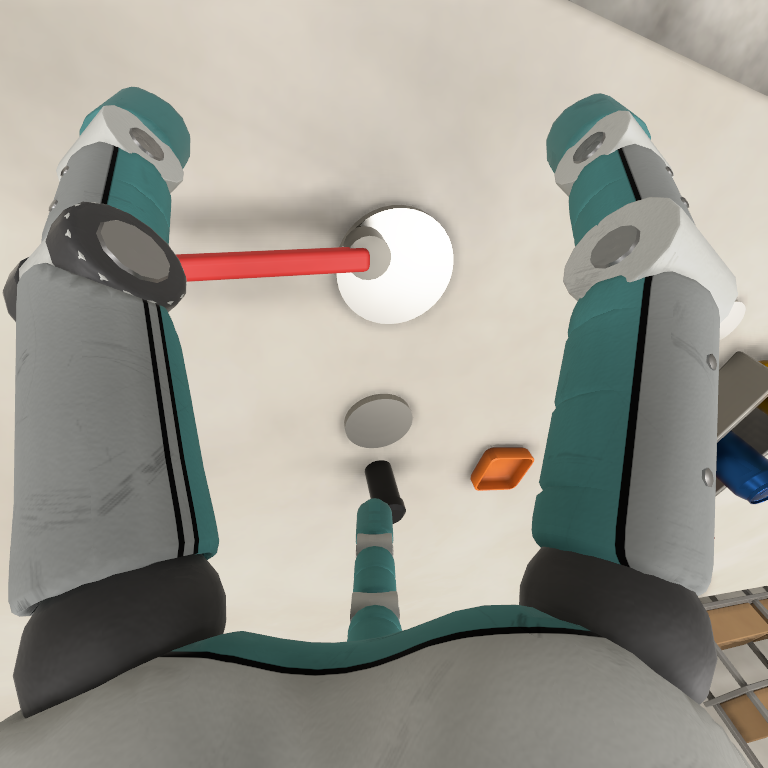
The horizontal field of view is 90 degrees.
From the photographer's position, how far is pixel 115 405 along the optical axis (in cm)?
4.4

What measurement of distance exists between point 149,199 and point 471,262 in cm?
27.0

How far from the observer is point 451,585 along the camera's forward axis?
0.724m

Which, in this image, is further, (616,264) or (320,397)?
(320,397)

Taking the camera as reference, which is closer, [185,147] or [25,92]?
[185,147]

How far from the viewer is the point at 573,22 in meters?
0.222

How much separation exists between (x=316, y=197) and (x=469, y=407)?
260mm

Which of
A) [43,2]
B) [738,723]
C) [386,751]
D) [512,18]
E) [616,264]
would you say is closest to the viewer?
[386,751]

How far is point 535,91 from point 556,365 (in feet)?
0.809

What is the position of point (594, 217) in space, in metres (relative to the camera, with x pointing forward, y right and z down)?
(0.065, 0.036, -0.028)

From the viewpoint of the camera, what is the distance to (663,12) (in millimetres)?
936

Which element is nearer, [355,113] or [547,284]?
[355,113]

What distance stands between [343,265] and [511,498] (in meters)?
0.461

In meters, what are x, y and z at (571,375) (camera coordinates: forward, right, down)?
(0.053, 0.026, -0.001)

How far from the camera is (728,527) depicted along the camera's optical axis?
863mm

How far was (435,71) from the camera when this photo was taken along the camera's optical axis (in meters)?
0.222

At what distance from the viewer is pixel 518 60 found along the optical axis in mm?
228

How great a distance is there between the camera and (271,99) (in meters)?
0.214

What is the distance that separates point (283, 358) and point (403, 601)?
0.601 m

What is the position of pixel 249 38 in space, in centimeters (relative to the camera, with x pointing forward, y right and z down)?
(19.7, -6.9, -17.8)

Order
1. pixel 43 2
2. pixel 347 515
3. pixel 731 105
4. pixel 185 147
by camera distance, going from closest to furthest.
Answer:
pixel 185 147 < pixel 43 2 < pixel 731 105 < pixel 347 515

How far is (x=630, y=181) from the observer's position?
0.064 metres

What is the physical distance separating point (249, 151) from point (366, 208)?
0.078 metres
